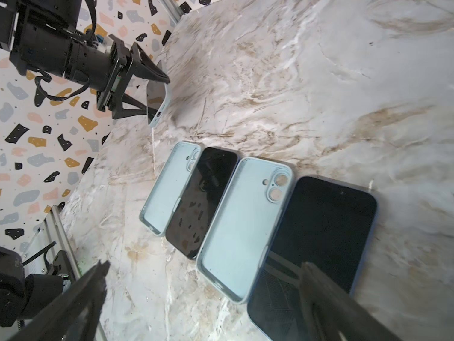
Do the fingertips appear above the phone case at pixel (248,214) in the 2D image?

No.

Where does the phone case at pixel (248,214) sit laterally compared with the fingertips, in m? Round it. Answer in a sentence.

Centering the tool tip on the phone case at pixel (248,214) calls for a sideways translation of 0.06 metres to the right.

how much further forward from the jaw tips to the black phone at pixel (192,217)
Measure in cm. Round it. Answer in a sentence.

Along where the gripper points, the separation between its tips and the black phone at pixel (192,217) is 16 centimetres.

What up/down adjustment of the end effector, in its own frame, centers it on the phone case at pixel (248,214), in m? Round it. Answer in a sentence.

The TCP, moving up or down in gripper coordinates to center on the phone case at pixel (248,214), needs to go 0.08 metres down.

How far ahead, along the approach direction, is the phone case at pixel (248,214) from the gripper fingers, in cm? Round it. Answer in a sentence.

The along-axis distance from the fingertips to the phone case at pixel (248,214) works out to 13 centimetres.

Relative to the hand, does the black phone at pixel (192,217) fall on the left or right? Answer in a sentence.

In this image, the black phone at pixel (192,217) sits on the gripper's left.

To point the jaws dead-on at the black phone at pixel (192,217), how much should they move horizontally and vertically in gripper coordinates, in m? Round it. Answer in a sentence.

The in-plane displacement from the gripper axis to the black phone at pixel (192,217) amounts to 0.01 metres to the left and 0.11 metres down.

